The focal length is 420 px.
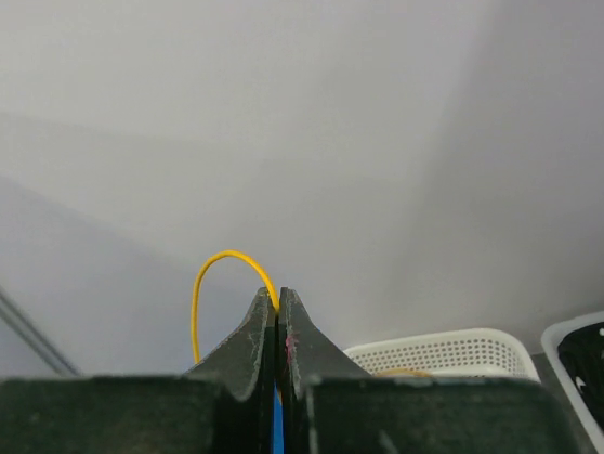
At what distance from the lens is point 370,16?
54.2cm

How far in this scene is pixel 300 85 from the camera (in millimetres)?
591

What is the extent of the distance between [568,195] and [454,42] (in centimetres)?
29.0

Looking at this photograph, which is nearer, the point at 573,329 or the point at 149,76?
the point at 149,76

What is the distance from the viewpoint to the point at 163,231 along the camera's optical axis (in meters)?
0.74

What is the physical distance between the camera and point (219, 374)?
0.08m

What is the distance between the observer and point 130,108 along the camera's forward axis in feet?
2.05

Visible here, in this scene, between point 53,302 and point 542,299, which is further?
point 53,302

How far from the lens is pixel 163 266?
30.59 inches

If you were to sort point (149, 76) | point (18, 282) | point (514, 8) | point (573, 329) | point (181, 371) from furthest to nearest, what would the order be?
1. point (181, 371)
2. point (18, 282)
3. point (573, 329)
4. point (149, 76)
5. point (514, 8)

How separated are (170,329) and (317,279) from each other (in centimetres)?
34.0

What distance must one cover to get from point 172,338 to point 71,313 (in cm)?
21.9

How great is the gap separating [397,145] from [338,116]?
0.10 meters

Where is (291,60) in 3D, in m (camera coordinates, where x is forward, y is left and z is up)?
(0.575, 0.014, 0.224)

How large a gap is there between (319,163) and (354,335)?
1.193 feet

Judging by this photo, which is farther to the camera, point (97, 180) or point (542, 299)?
point (542, 299)

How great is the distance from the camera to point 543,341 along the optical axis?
0.67 meters

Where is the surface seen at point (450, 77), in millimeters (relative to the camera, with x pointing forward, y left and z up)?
(571, -196, 197)

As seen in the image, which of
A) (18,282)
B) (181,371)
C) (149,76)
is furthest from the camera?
(181,371)

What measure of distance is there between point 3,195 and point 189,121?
0.39 meters

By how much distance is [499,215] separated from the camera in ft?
2.19

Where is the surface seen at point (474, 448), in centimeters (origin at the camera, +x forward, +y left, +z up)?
(3.1, -1.3, -1.6)

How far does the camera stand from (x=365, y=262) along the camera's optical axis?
0.73m
